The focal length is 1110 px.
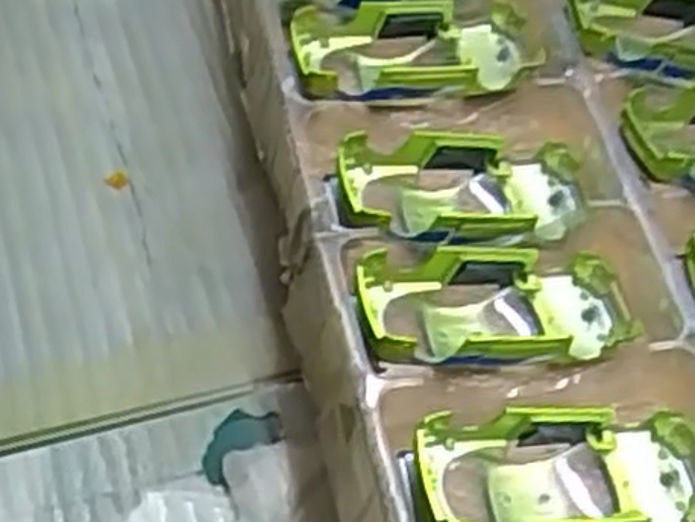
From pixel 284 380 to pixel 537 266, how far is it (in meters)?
0.141

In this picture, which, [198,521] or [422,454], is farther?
[198,521]

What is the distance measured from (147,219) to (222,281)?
0.207 feet

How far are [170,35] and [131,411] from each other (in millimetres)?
275

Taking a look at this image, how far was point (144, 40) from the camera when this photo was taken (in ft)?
2.359

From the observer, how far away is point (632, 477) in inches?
18.98

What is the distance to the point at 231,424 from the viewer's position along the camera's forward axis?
55.3 cm

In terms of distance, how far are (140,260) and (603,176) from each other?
0.829 ft

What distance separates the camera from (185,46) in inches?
28.08

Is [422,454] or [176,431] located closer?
[422,454]

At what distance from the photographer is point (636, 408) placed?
0.511 metres

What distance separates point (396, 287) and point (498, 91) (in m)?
0.145

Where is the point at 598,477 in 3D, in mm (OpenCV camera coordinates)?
(111, 96, 488)

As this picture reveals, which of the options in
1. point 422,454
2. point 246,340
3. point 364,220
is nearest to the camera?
point 422,454

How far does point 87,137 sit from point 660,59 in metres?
0.325

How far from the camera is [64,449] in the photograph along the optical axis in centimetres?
54.0

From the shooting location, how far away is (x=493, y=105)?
602 millimetres

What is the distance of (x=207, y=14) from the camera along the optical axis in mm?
740

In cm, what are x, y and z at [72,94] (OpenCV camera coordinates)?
(-16.8, -10.0, 67.9)

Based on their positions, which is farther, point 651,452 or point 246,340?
point 246,340

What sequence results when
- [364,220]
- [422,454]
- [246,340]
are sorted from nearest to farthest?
[422,454] → [364,220] → [246,340]

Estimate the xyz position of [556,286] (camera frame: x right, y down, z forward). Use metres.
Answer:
(0.100, 0.013, 0.538)

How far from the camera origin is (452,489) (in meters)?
0.476
